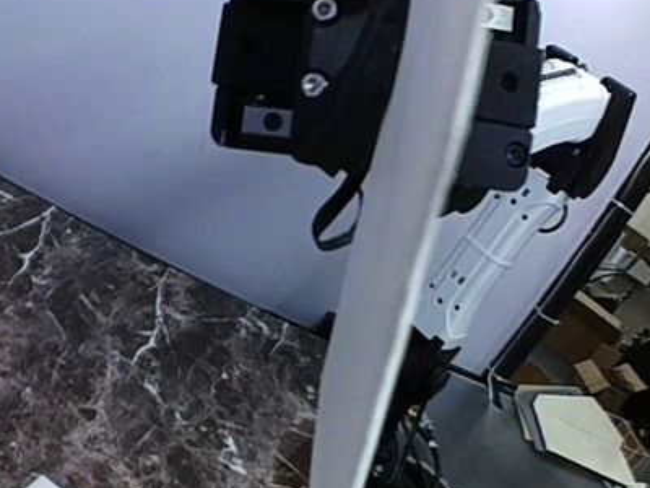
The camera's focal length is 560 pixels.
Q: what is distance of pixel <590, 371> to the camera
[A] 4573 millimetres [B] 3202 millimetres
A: B
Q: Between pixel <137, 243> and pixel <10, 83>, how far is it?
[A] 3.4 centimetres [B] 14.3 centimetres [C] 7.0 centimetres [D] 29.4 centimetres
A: D
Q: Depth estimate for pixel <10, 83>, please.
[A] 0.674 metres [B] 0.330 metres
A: A
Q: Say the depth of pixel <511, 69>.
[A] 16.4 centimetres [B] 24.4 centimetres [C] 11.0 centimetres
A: A
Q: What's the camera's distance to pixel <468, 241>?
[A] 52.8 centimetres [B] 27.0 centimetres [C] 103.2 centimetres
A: A
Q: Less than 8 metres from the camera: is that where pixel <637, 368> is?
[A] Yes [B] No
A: A
